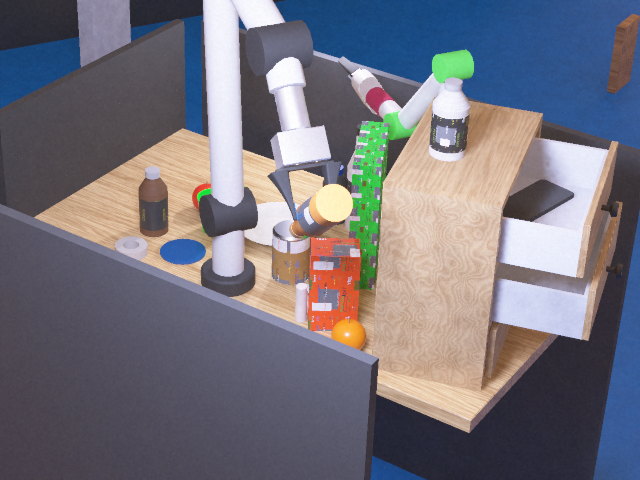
the surface at x=234, y=147 z-depth: 268 centimetres
distance from camera to the cylinder seen at x=301, y=303: 272 centimetres
depth at the can seen at x=289, y=255: 281 centimetres
the coaster seen at x=183, y=251 z distance from camera: 293 centimetres
